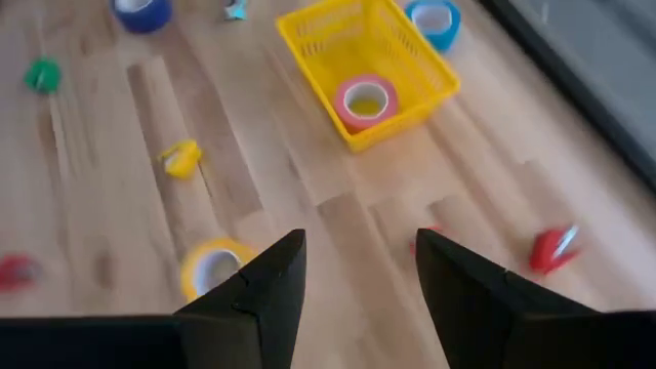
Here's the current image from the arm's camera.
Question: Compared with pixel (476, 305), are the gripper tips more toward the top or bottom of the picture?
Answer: Top.

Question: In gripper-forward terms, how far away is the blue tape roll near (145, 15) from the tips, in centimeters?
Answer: 32.8 cm.

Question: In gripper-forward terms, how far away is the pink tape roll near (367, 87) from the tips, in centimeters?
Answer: 24.6 cm.

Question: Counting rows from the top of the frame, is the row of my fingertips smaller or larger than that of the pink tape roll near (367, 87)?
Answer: Larger.

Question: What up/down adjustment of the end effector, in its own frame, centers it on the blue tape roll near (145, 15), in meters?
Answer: Up by 0.105 m.

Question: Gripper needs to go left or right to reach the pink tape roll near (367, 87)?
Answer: Right.

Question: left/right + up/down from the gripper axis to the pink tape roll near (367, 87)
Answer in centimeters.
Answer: Right by 2.3 cm; up by 3.0 cm.

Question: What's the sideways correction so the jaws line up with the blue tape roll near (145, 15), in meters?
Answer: Left by 0.228 m.

